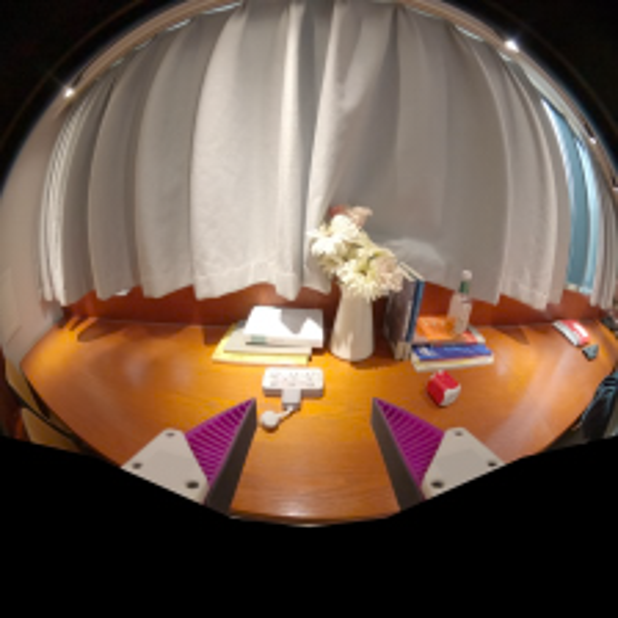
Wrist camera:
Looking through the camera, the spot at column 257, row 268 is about 716 mm away.
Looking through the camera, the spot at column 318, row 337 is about 664 mm away.
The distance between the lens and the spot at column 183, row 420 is 446 mm.
